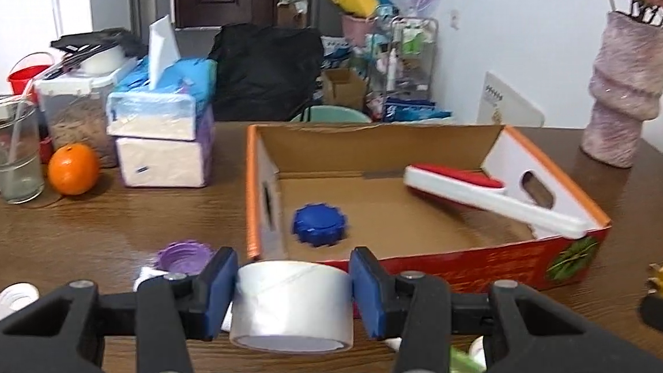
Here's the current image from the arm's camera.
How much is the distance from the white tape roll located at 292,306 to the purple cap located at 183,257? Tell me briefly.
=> approx 10.8 in
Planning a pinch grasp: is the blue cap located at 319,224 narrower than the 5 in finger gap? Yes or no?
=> yes
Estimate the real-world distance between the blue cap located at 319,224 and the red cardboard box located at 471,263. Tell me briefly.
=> I get 6.2 in.
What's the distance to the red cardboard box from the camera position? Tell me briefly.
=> It's about 12.2 in away.
